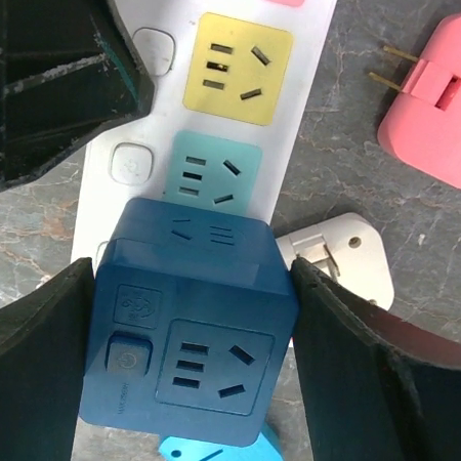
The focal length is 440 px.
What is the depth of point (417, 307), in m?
0.237
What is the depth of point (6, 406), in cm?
7.7
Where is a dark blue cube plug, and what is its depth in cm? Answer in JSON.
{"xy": [195, 319], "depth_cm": 12.5}
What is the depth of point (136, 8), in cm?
15.1
